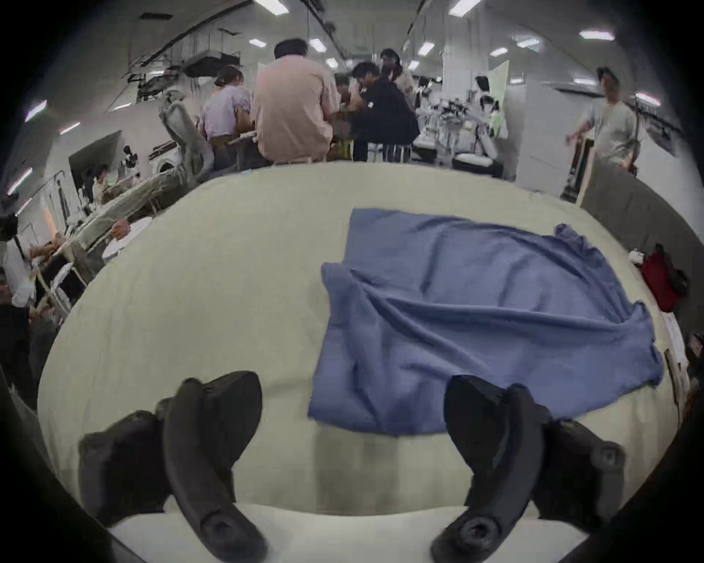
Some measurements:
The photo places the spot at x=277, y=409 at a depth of 0.14 m.
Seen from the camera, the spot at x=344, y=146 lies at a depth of 1.52 m.
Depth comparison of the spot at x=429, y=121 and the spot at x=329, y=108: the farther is the spot at x=429, y=121.
